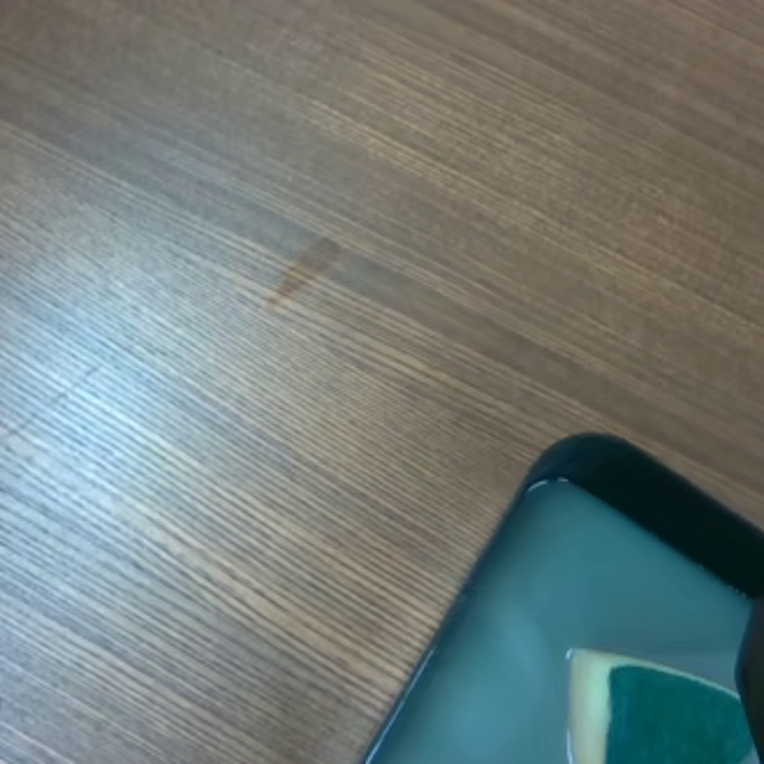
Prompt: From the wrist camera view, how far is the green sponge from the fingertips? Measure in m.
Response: 0.175 meters

